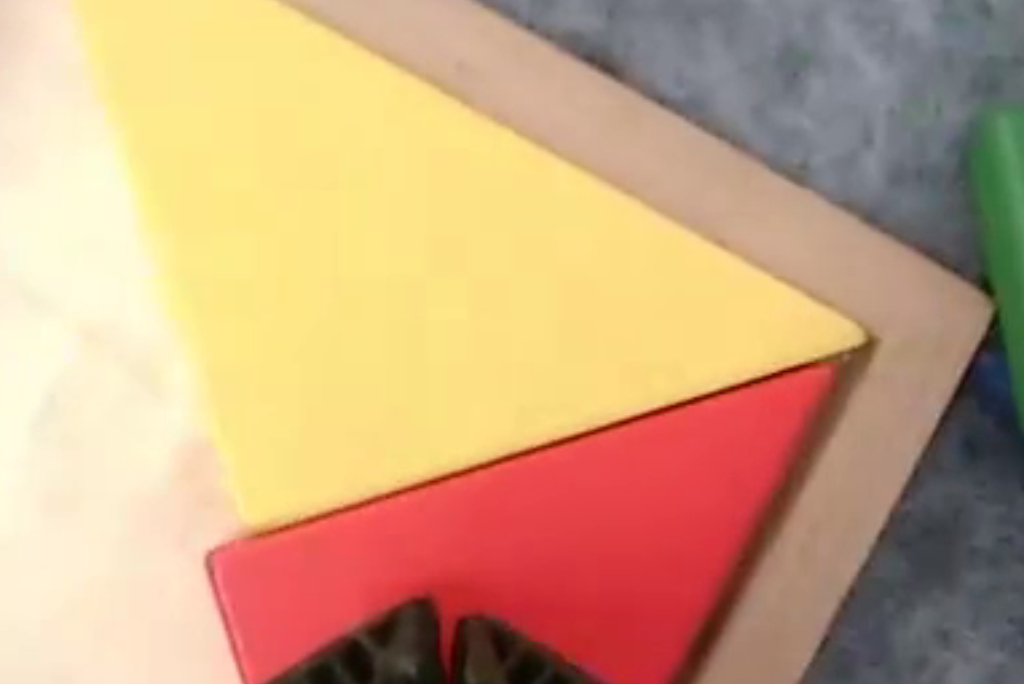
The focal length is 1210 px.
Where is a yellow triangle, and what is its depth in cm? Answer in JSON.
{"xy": [414, 299], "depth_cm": 12.7}
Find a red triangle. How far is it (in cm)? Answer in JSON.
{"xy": [604, 540], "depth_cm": 13.0}
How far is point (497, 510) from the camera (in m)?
0.129
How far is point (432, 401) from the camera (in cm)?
12.8
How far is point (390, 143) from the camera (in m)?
0.126
